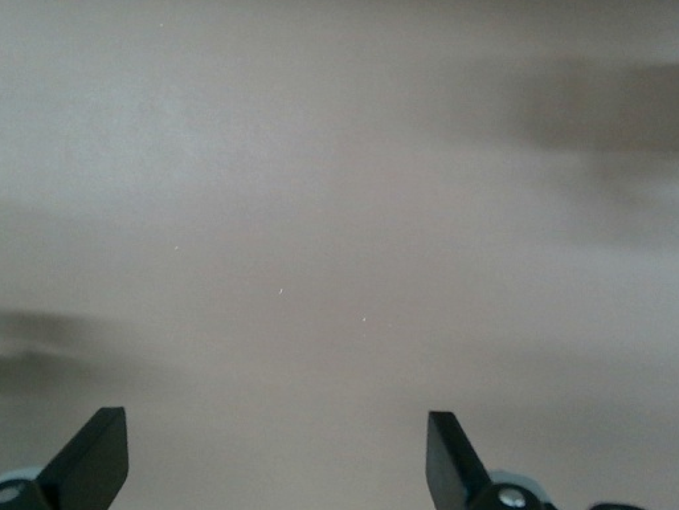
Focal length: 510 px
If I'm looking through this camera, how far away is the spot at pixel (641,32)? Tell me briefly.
Looking through the camera, the spot at pixel (641,32) is about 0.544 m away.
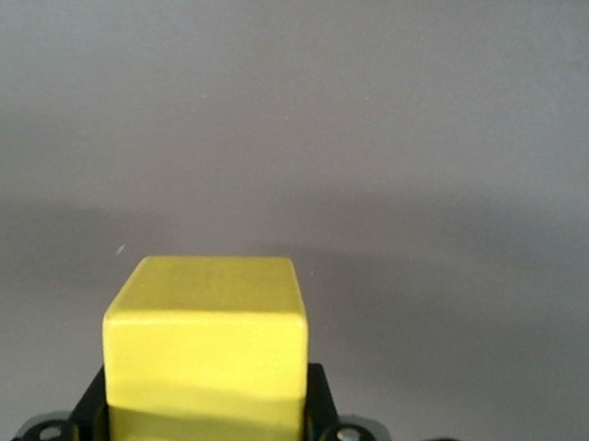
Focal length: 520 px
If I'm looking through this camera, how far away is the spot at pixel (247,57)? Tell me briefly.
Looking through the camera, the spot at pixel (247,57) is about 0.265 m away.
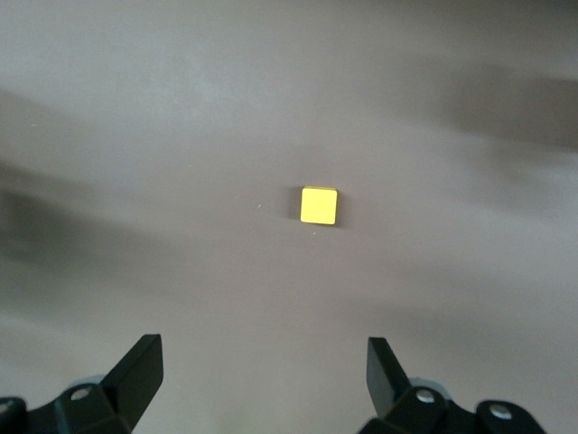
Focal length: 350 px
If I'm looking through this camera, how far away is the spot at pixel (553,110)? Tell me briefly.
Looking through the camera, the spot at pixel (553,110) is about 0.497 m away.
